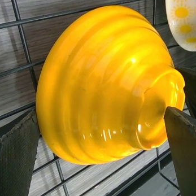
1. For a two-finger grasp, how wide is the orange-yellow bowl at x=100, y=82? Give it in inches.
3.7 in
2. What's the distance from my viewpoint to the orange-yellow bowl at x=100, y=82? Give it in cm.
12.5 cm
